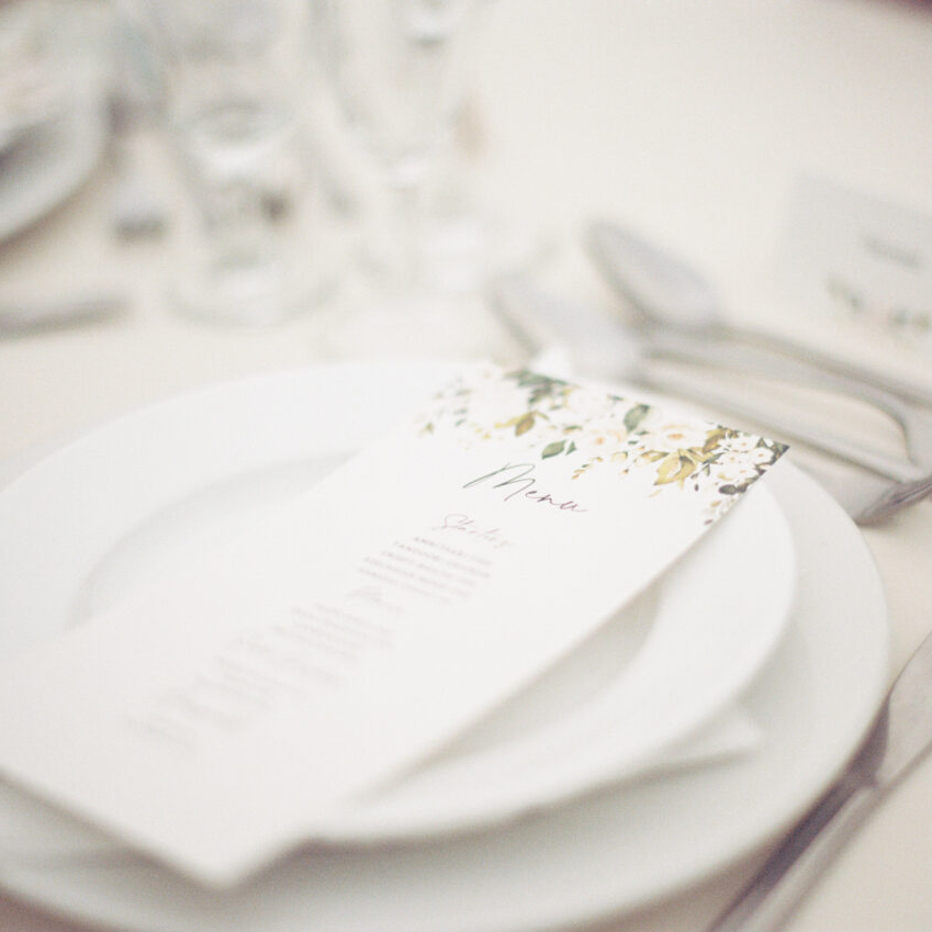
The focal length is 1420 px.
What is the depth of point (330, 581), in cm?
41.6
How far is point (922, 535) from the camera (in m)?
0.501
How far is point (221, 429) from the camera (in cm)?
50.0
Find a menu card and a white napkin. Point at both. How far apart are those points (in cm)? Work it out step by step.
Menu card: at (354, 619), depth ≈ 39.9 cm
White napkin: at (67, 837), depth ≈ 34.2 cm
Difference across the image ≈ 7.8 cm
Depth difference = 39.9 − 34.2 = 5.7 cm
Total distance = √(difference across the image² + depth difference²) = √(7.8² + 5.7²) = 9.7 cm
